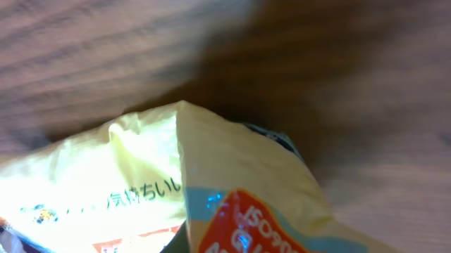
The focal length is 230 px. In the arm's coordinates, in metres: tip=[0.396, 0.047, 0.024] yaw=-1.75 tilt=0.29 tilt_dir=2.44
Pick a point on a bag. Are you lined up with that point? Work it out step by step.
Bag: pixel (173, 165)
Going straight down, the gripper lands at: (231, 158)
Gap right in the picture ~ -0.020 m
Gap up in the picture ~ 0.018 m (as if seen from straight overhead; perspective puts the point's pixel below the landing spot)
Picture right, in the arm's axes = (cos(yaw), sin(yaw)) = (cos(-1.75), sin(-1.75)) = (-0.178, -0.984)
Picture up, in the arm's axes = (-sin(yaw), cos(yaw)) = (0.984, -0.178)
Move = gap right * picture right + gap up * picture up = -0.020 * (-0.178, -0.984) + 0.018 * (0.984, -0.178) = (0.021, 0.016) m
New position = tip + move = (0.396, 0.047) + (0.021, 0.016) = (0.417, 0.063) m
Length of the move = sqrt(0.021**2 + 0.016**2) = 0.026 m
Lined up (within 0.02 m)? 0.026 >= 0.02, so no
